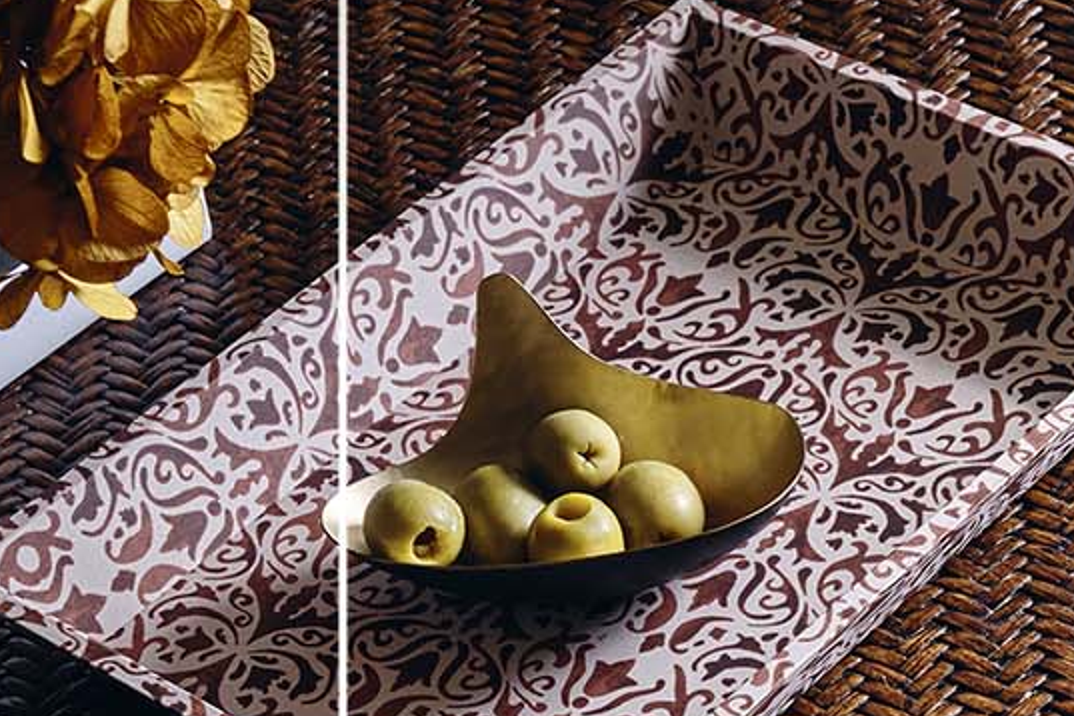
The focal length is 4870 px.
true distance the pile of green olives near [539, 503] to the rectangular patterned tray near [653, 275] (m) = 0.14
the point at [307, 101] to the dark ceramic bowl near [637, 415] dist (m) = 0.20
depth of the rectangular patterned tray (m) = 1.43
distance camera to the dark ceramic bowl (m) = 1.35
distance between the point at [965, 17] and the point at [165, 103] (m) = 0.35
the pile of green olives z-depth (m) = 1.32
